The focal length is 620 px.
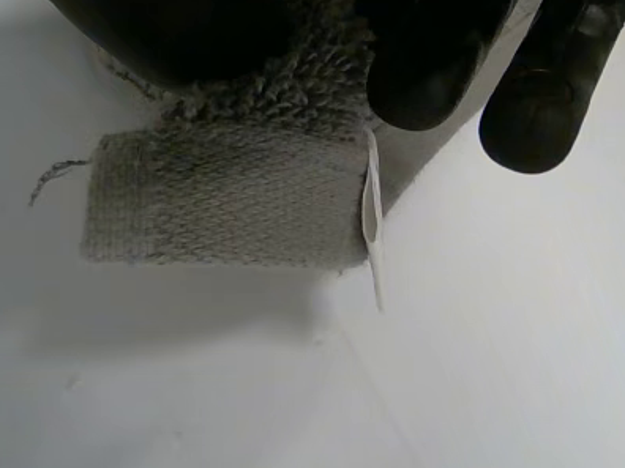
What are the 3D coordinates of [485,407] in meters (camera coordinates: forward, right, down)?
(0.201, 0.055, 0.055)

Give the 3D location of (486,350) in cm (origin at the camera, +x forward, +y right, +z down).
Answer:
(21.0, 5.8, 3.9)

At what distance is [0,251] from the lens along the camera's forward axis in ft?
0.416

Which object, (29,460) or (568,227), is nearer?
(29,460)

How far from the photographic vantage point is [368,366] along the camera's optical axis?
6.94 inches

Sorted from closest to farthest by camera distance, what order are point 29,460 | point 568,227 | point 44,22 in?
point 29,460
point 44,22
point 568,227

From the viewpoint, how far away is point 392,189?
20.6 centimetres

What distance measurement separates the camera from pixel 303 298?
0.170 m

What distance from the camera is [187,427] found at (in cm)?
13.9

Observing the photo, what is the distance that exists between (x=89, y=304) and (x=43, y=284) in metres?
0.010

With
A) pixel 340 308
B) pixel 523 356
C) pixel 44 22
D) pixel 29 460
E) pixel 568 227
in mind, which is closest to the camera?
pixel 29 460

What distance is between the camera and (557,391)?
0.228 meters

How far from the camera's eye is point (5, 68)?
5.47 inches

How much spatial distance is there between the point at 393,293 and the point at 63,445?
0.102 metres

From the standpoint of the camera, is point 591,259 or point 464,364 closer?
point 464,364

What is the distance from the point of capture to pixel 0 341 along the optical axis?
0.122 metres

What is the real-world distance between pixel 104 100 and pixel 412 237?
105 millimetres

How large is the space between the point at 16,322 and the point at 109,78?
64 millimetres

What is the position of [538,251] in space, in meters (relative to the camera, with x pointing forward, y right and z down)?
(0.250, 0.092, 0.007)

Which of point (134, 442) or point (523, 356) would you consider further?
point (523, 356)

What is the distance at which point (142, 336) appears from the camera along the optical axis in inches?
5.48

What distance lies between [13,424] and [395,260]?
0.115m

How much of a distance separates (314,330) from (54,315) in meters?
0.067
